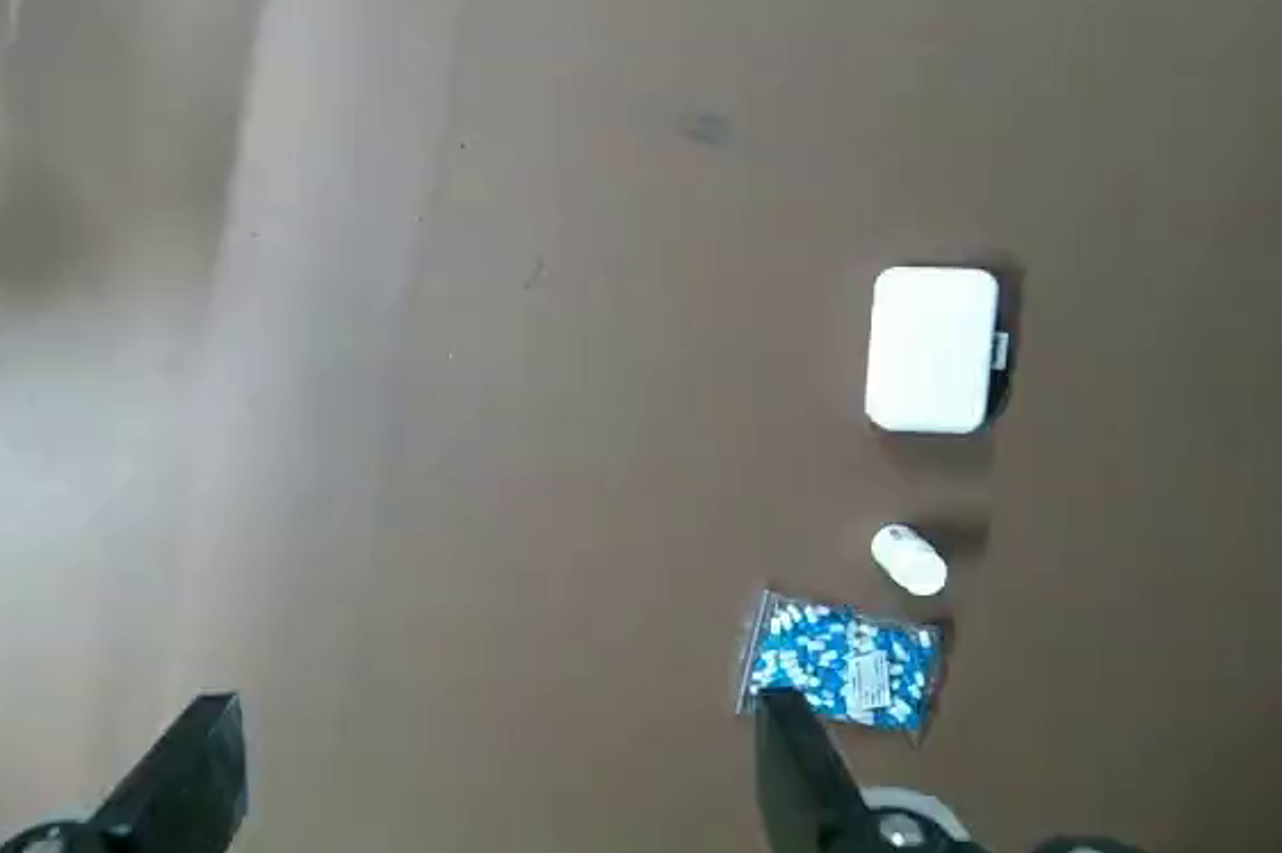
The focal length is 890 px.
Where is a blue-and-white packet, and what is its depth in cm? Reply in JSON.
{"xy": [861, 667], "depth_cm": 63.5}
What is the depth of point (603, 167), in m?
0.591
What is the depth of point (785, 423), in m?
0.617
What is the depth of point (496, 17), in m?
0.577
